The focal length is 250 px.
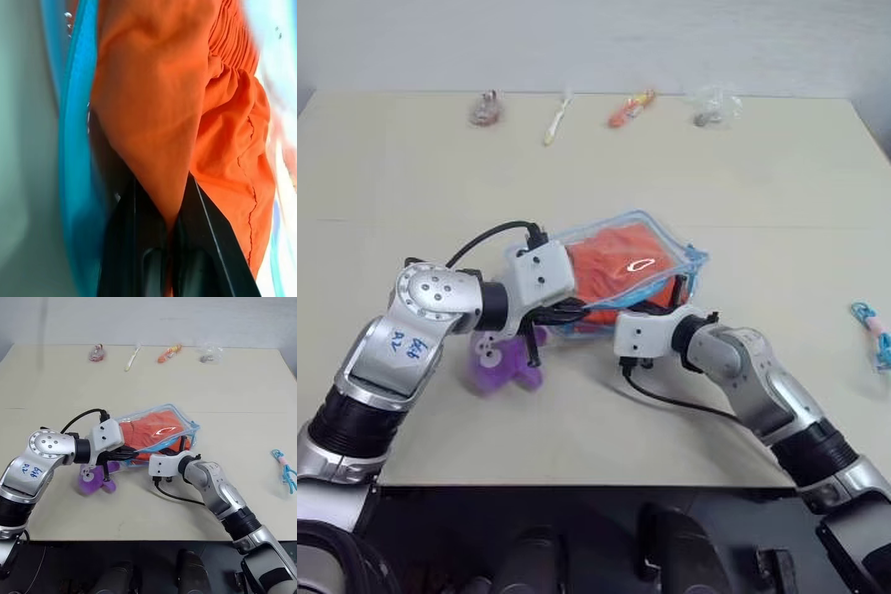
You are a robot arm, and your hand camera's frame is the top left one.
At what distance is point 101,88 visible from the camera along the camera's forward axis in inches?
2.77

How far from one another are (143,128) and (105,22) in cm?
3.4

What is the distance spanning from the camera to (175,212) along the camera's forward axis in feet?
0.215

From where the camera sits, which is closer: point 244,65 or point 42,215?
point 42,215

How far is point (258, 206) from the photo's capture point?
0.143 meters

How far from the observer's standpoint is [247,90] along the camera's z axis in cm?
14.0

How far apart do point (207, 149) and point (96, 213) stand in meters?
0.066

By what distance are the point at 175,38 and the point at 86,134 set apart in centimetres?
4.0

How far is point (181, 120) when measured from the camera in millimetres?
67

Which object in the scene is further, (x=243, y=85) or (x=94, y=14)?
(x=243, y=85)

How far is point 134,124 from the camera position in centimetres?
6.5

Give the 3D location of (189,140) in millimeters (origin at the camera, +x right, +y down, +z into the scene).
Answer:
(11, -2, 67)

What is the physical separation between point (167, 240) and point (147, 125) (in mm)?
31

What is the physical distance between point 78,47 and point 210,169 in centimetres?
8.1

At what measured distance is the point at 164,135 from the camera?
0.065m

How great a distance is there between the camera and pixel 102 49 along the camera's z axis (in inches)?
2.79

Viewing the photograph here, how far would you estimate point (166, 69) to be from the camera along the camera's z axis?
68 mm

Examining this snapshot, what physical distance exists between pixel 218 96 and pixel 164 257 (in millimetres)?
92

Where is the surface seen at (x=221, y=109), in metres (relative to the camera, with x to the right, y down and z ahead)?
(0.039, -0.021, 0.131)

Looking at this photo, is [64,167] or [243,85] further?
[243,85]

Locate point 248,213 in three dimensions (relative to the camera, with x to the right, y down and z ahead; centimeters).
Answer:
(5.6, 3.6, 13.7)
